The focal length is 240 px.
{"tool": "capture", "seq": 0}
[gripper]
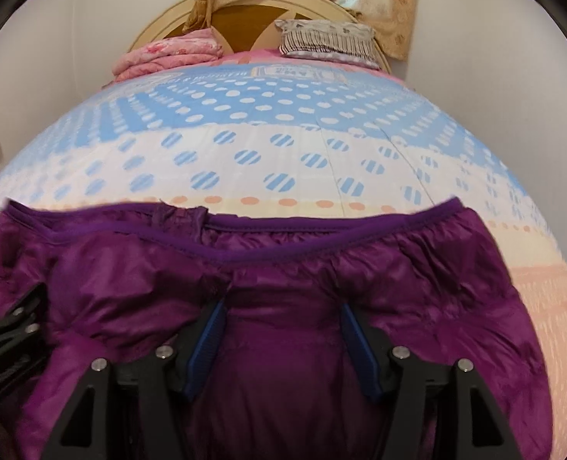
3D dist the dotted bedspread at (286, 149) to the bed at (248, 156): 5 cm
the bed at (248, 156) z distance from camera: 25 cm
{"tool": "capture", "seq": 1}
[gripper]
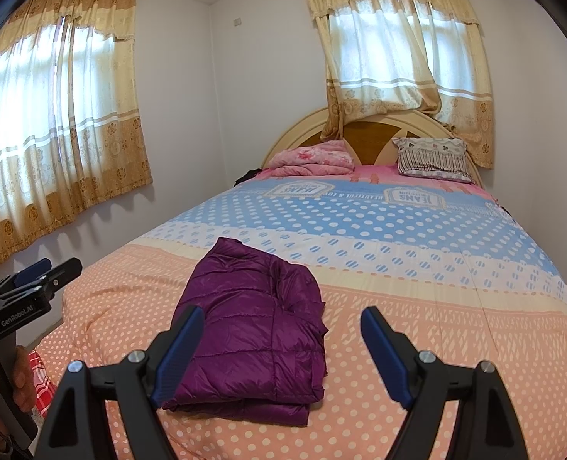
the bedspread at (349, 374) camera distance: 28 cm
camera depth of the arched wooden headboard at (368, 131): 167 cm
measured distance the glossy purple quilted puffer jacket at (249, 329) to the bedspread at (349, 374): 16 cm
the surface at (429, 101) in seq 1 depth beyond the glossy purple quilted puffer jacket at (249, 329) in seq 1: 105 cm
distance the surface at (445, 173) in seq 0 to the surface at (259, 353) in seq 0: 33 cm
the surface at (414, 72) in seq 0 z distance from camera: 121 cm
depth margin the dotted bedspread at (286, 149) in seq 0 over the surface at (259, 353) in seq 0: 17 cm
